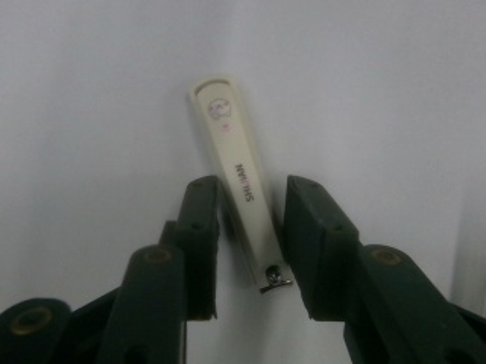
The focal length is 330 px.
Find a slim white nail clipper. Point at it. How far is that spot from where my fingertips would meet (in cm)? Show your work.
Where the fingertips would meet: at (247, 201), depth ≈ 11.2 cm
Slim white nail clipper: at (216, 99), depth ≈ 10.9 cm
Forward = object depth - fingertip depth = 10.9 - 11.2 = -0.3 cm
Right of the fingertips ≈ -1.0 cm
Down from the fingertips ≈ -3.4 cm
Straight-line distance = √(forward² + right² + down²) = √((-0.3)² + (-1.0)² + (-3.4)²) = 3.6 cm
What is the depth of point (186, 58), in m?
0.12
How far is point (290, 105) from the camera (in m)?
0.12
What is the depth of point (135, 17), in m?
0.12
